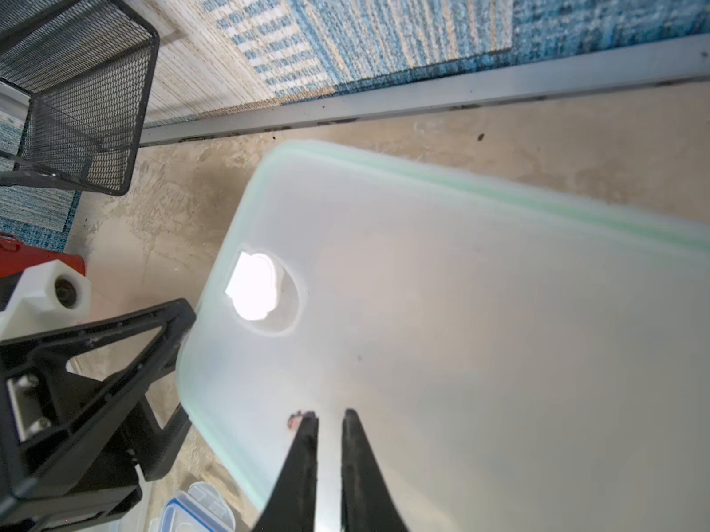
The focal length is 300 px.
**Can you tell me which is farther away, point (532, 171) or point (204, 196)? Answer in JSON.**
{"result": "point (204, 196)"}

**If you measured straight from point (131, 266) to point (532, 171) with a ruler, what would you get? I need it in centimeters. Answer in JSON.**
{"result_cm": 39.8}

**Camera-to-point (43, 46) range? I need it in centimeters. Answer in JSON.**
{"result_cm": 28.7}

**quick q: point (131, 266) under 19 centimeters from the cam? Answer in JSON.**
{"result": false}

